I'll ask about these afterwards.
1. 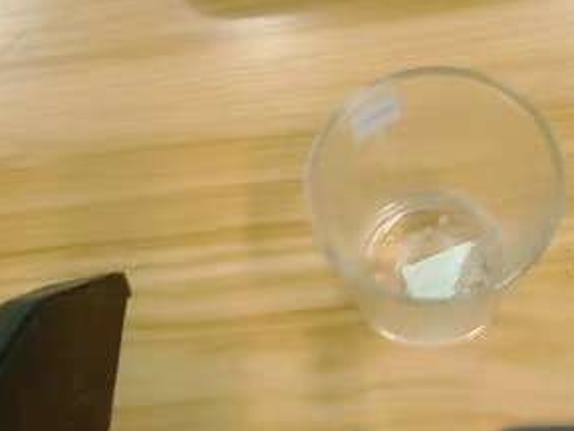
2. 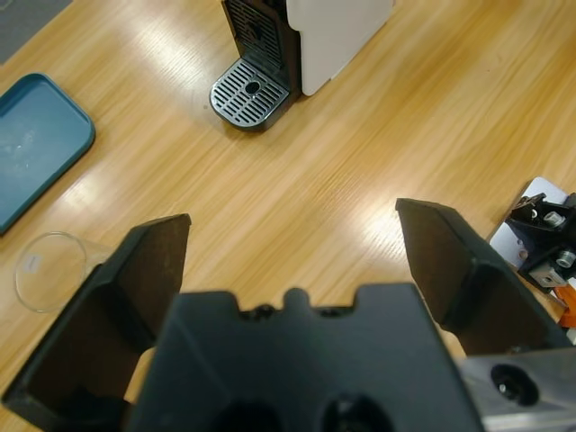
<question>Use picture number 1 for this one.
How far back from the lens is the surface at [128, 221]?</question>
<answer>Around 27.8 centimeters.</answer>
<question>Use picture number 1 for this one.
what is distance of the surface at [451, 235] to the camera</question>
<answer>Depth: 24.0 centimeters.</answer>
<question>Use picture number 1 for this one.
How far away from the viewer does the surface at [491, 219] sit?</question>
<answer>I'd estimate 23.5 centimeters.</answer>
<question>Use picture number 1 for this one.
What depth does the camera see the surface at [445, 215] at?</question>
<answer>Estimated at 24.4 centimeters.</answer>
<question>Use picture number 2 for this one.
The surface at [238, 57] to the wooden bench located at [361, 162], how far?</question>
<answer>Roughly 22.4 centimeters.</answer>
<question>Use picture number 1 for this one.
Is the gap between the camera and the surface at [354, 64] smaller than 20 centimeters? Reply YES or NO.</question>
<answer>NO</answer>
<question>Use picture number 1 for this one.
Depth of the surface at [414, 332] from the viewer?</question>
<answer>21.2 centimeters from the camera.</answer>
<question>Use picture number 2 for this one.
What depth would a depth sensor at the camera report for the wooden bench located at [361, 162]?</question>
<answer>That's 32.6 centimeters.</answer>
